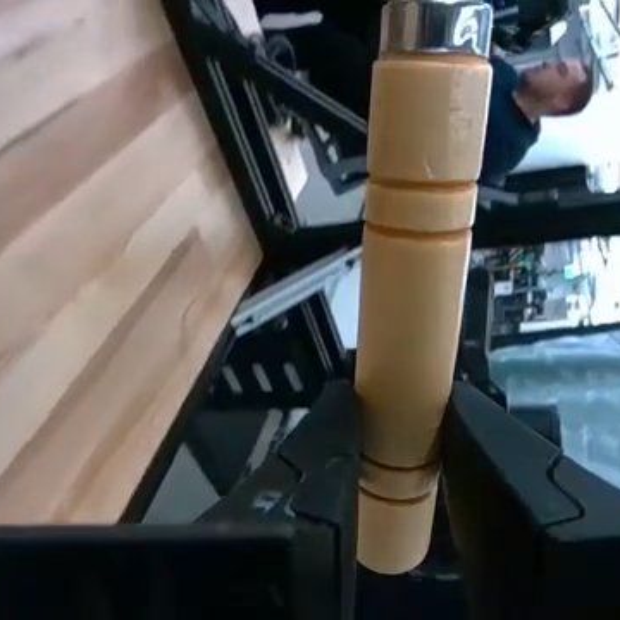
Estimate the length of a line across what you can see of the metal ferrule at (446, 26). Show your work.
True size ≈ 1.5 cm
Opposite edges: (382, 25), (492, 28)
Size in the image = √((492 − 382)² + (28 − 25)²) = 110 px
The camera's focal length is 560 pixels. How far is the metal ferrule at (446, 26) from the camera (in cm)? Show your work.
Depth = focal length × true size / size in the image = 560 × 1.5 / 110 = 7.6 cm
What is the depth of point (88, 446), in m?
0.354
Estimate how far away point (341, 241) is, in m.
0.576
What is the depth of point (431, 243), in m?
0.083
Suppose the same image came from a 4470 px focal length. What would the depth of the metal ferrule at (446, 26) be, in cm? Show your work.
Depth = focal length × true size / size in the image = 4470 × 1.5 / 110 = 61.0 cm
